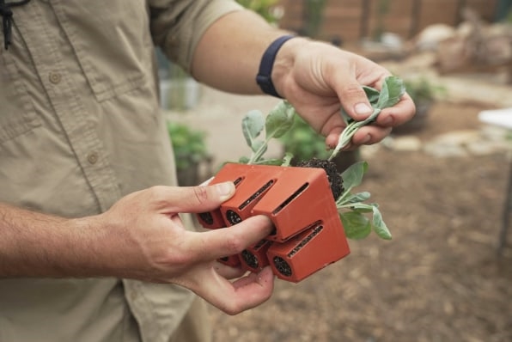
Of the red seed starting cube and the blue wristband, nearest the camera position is the red seed starting cube.
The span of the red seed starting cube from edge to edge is 14.5 cm.
